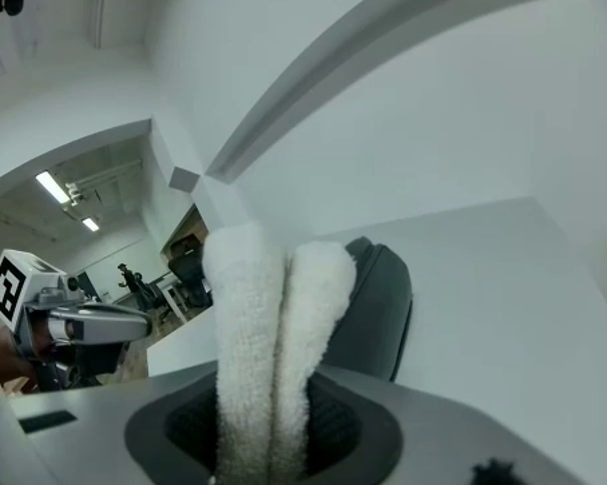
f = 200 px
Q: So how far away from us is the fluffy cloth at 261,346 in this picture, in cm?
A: ~6.5 cm
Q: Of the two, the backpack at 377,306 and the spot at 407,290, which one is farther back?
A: the spot at 407,290
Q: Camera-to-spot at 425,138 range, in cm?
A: ~64.8 cm
